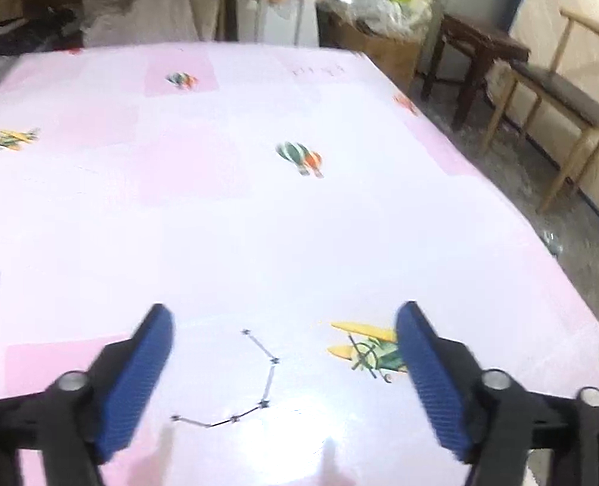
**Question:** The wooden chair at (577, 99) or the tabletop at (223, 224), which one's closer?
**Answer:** tabletop

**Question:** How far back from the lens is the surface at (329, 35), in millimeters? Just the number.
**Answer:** 1541

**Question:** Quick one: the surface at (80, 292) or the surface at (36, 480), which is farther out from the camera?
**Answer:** surface at (80, 292)

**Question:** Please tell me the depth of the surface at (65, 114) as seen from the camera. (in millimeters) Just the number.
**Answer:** 341

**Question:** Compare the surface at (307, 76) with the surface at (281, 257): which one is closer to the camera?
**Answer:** surface at (281, 257)

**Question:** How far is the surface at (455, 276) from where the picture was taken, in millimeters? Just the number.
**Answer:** 260

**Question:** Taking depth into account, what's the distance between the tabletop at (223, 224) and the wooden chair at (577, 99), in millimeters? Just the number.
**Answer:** 1320

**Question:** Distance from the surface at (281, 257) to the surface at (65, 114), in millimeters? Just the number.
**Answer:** 313

